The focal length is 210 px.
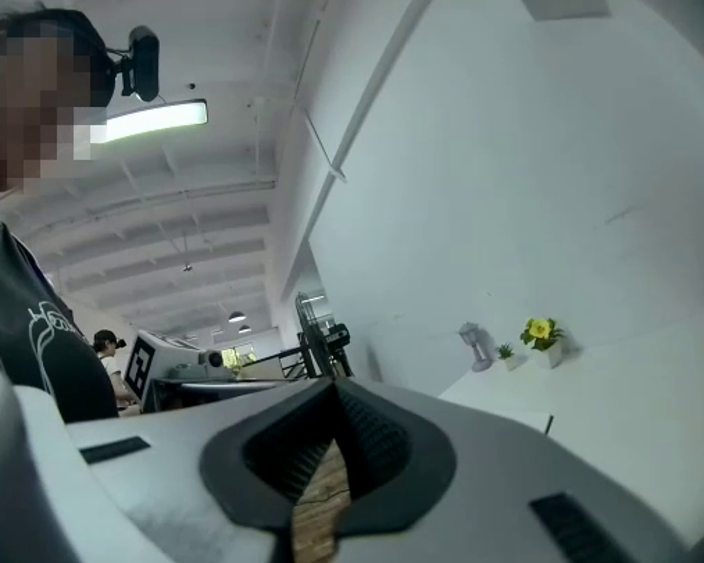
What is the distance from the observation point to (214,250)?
3.716 metres

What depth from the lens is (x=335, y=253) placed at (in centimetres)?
169.5

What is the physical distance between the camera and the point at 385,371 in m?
1.411

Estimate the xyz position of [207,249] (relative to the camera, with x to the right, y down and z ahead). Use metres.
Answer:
(-2.880, -0.611, 3.635)

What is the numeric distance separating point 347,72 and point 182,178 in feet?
7.731

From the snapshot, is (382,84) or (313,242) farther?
(313,242)

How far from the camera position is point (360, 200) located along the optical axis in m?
1.221

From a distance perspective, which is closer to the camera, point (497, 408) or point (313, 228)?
point (497, 408)

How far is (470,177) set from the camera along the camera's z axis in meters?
0.630

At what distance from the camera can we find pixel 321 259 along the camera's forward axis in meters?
1.976

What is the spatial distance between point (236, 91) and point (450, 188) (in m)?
2.073

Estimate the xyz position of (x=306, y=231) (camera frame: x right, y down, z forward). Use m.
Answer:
(-0.460, -0.502, 2.042)

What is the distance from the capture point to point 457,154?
641 mm

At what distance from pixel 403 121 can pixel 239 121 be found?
1950 mm

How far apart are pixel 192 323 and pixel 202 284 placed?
47.10 inches

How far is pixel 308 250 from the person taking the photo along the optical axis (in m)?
2.450

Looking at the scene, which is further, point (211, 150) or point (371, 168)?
point (211, 150)
